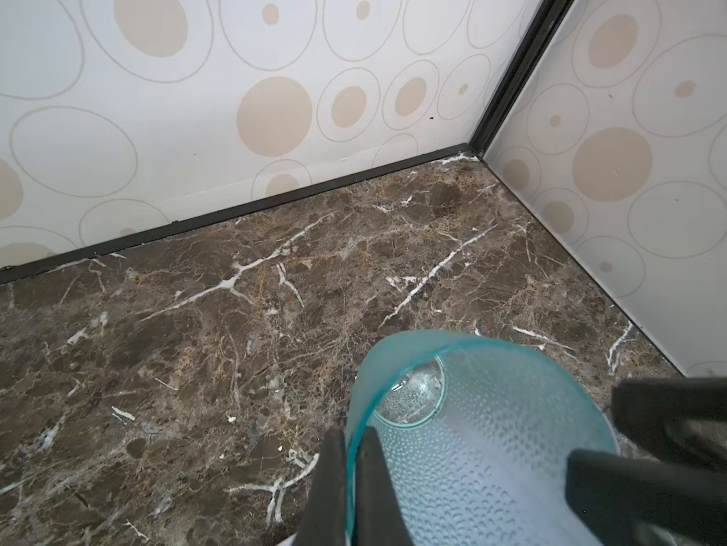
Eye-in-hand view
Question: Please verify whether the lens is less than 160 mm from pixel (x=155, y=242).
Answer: no

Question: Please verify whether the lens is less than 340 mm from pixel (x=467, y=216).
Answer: no

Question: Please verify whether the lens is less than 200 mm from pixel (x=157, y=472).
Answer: no

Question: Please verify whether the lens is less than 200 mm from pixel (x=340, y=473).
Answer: yes

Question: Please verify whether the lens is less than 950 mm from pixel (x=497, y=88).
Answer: yes

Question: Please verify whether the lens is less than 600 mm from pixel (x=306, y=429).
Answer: yes

